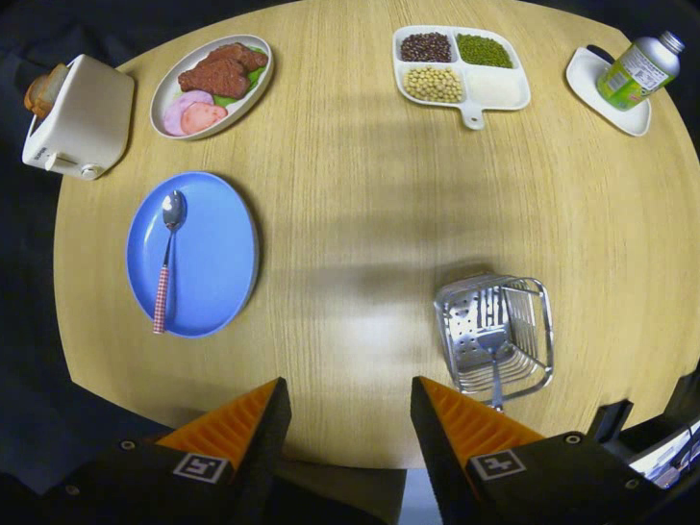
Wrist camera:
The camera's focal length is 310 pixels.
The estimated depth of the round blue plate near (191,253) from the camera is 35.1 cm.
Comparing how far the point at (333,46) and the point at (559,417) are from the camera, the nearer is the point at (559,417).
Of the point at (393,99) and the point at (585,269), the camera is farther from the point at (393,99).
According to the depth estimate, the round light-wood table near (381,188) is 31.4 cm from the camera.
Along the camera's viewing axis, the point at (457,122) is 29.6 cm out.
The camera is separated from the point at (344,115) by 32.3 cm.
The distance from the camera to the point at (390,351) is 31.4 cm.
